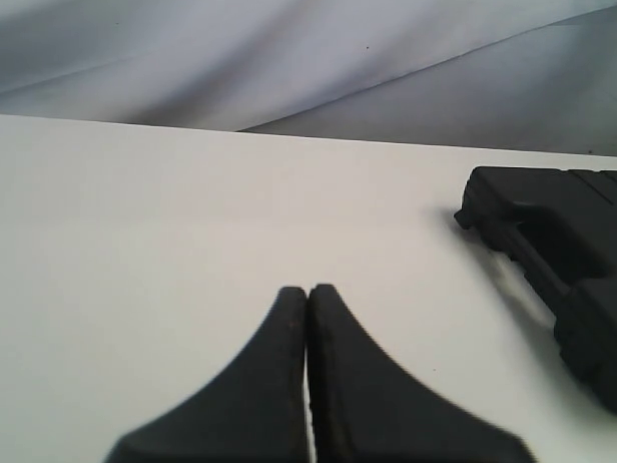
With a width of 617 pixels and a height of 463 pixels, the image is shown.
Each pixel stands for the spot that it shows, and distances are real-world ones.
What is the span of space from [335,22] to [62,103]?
53.7 centimetres

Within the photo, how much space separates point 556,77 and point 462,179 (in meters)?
0.483

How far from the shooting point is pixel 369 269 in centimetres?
45.2

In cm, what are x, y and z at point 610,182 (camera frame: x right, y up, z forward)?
(31.6, 5.1, 52.3)

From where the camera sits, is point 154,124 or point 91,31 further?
point 154,124

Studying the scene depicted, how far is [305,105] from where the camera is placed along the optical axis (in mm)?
947

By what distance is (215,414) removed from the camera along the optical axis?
0.064 metres

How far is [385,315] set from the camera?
1.328 ft

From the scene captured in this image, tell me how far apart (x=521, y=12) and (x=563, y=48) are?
0.365 feet

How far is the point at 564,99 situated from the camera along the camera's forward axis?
964 millimetres

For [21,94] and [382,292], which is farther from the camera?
[21,94]

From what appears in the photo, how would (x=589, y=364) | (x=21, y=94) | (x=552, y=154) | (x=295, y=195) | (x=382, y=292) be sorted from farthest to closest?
(x=21, y=94) → (x=552, y=154) → (x=295, y=195) → (x=382, y=292) → (x=589, y=364)

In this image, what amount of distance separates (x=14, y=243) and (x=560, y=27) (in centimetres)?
92.1

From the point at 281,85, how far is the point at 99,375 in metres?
0.702

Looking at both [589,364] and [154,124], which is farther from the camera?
[154,124]

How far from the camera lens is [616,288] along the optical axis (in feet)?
1.201

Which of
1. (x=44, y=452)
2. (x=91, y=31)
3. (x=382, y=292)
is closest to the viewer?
(x=44, y=452)

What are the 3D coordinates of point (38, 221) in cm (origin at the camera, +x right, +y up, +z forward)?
(-25.2, 0.9, 46.1)

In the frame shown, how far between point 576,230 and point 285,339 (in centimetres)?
41.2

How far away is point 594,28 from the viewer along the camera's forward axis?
88.5 cm

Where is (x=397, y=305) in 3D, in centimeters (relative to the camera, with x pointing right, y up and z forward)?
(7.4, -6.1, 41.5)

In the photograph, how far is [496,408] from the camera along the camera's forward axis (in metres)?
0.341

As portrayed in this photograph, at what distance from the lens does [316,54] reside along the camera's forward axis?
35.00 inches
